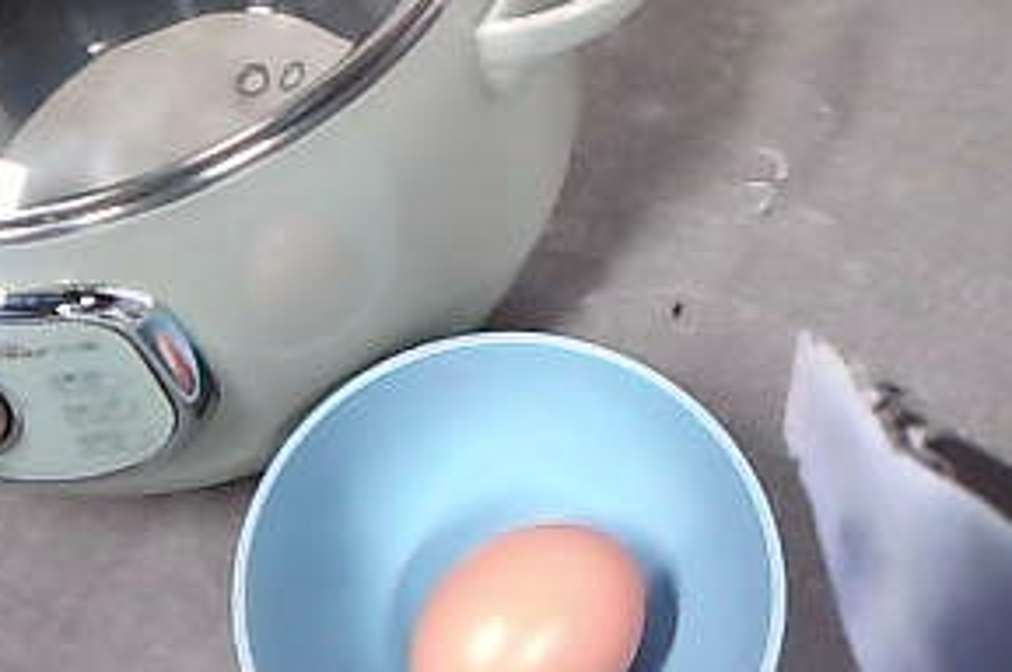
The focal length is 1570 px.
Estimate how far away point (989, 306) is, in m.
0.422
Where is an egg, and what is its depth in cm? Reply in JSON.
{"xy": [527, 631], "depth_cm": 35.4}
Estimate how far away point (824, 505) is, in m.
0.121
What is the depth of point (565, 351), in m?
0.378
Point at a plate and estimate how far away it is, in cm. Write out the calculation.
Location: (320, 617)
Edge pixels: (232, 600), (789, 600)
Apparent size = 789 - 232 = 557 px
Physical size: about 12.1 cm
Depth = focal length * physical size / apparent size = 1570 * 12.1 / 557 = 34.1 cm
